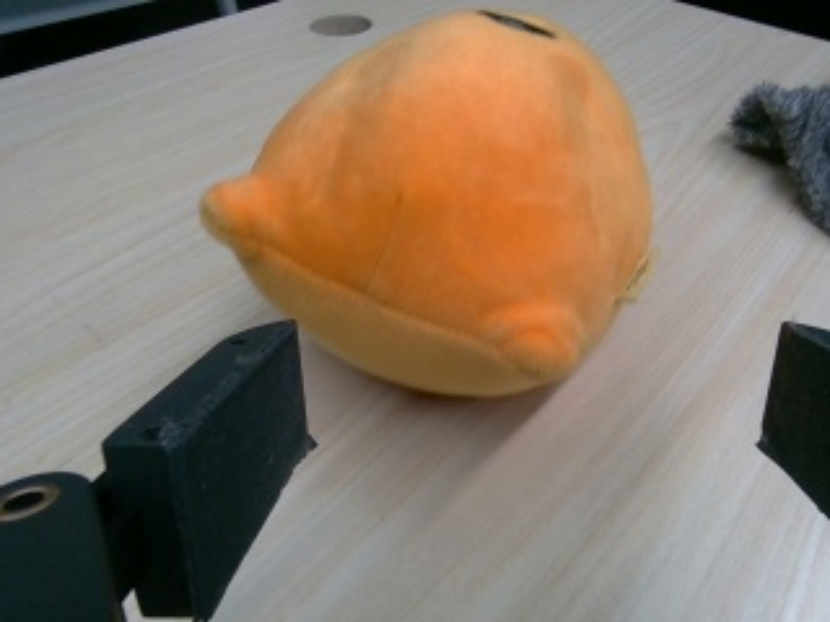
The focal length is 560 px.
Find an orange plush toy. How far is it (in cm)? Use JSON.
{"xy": [434, 216], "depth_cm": 13.5}
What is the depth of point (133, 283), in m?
0.236
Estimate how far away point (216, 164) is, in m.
0.301
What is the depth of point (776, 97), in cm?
28.8
